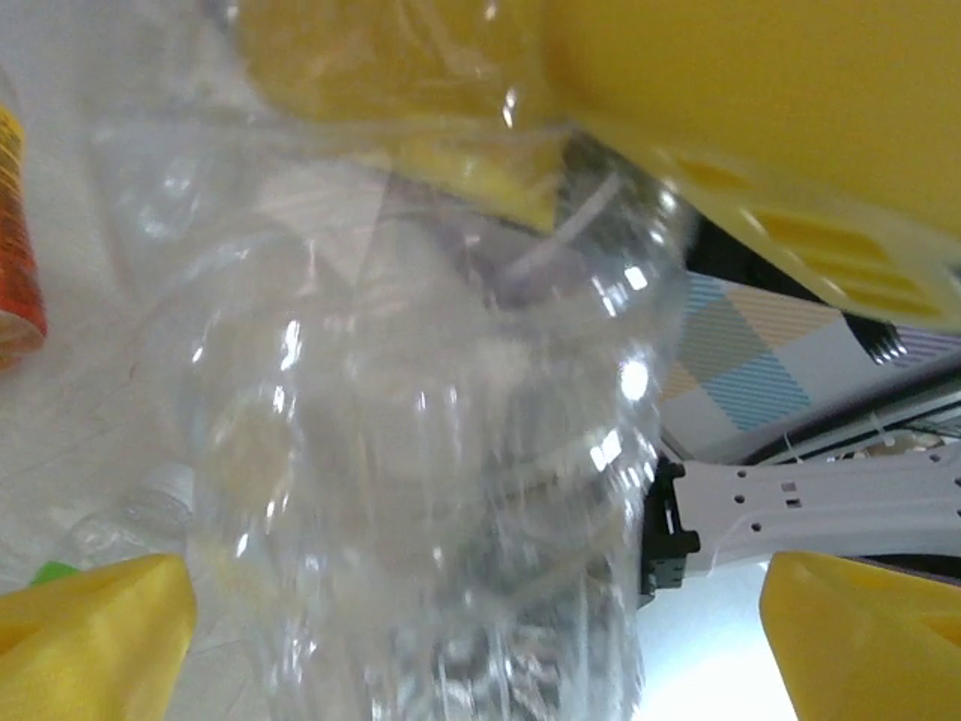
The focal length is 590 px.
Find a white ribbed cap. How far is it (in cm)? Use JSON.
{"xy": [171, 479], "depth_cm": 31.9}
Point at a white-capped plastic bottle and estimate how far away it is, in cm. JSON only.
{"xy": [147, 521], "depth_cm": 30.2}
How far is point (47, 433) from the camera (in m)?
0.289
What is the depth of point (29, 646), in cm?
6.3
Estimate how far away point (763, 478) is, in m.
0.355
